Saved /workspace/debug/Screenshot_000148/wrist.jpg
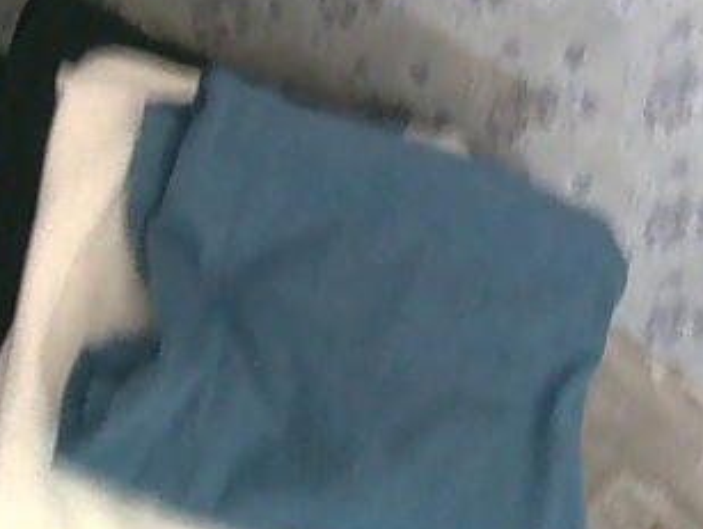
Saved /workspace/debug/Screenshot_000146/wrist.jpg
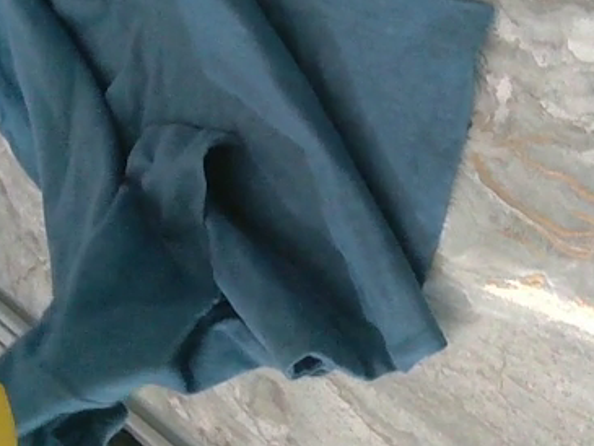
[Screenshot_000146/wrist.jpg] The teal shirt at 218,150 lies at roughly 31.7 centimeters from the camera.
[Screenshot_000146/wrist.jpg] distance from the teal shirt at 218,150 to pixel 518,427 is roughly 18.2 centimeters
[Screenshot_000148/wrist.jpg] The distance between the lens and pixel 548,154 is 52.3 centimeters.
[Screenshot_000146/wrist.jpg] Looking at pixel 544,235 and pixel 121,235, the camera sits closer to pixel 544,235.
